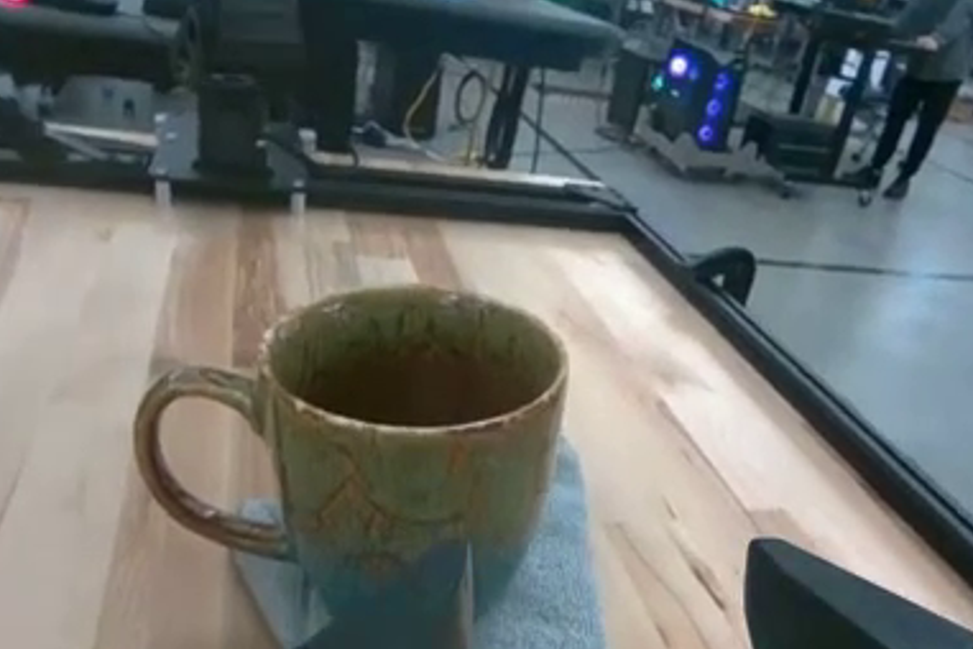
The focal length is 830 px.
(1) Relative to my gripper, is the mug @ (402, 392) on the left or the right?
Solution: Left
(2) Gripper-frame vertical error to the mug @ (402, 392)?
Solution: Down 47 millimeters
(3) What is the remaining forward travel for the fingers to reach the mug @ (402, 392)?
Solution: 217 millimeters
